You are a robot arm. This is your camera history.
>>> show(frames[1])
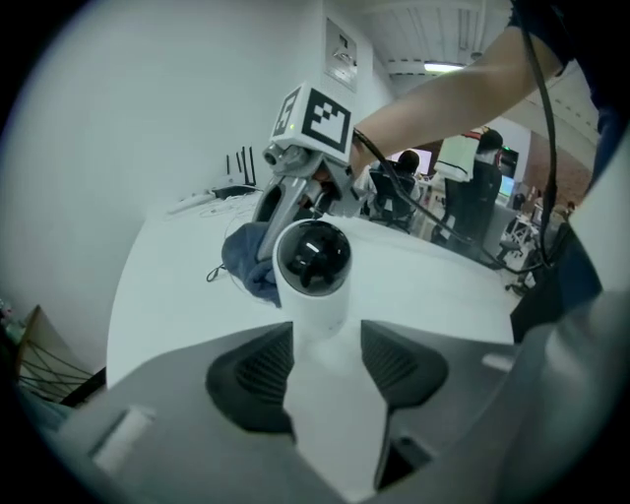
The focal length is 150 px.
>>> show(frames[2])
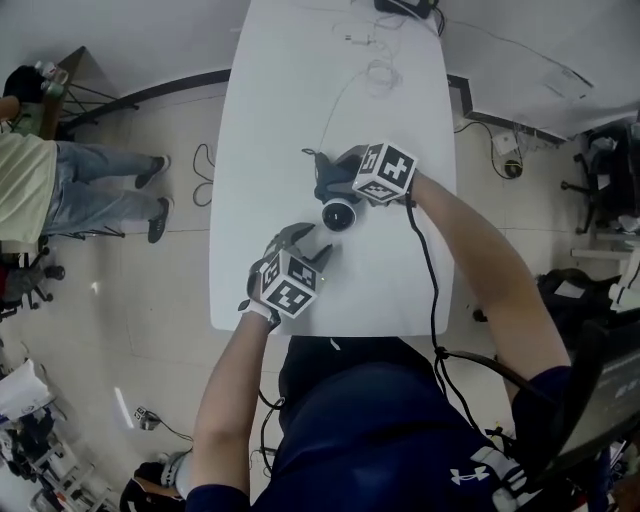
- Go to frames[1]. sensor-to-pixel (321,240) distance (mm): 100
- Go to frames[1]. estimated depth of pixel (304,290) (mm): 102
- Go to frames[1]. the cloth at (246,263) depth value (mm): 153
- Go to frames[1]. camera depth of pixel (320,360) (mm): 122
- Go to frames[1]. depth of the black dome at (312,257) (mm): 95
